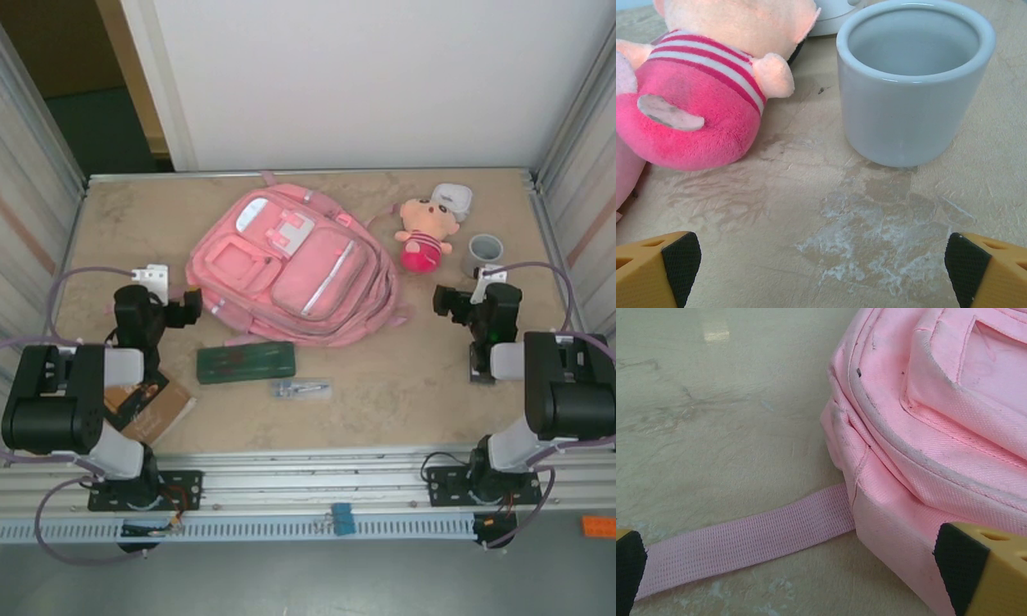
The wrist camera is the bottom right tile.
Can you tell me the distance from the gripper's fingers to the backpack near (x=942, y=399)? Don't use digits.
Nine centimetres.
